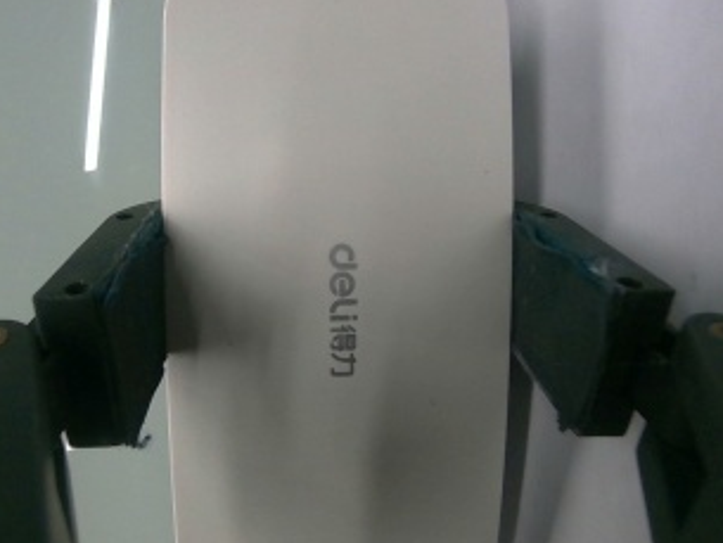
Input: Depth reading at the white eraser at [337, 257]?
Output: 9.4 cm.
Input: What is the depth value of pixel [188, 373]?
Output: 9.4 cm.
Input: Check: pixel [693, 41] nearer than 18 cm to camera?
Output: Yes.
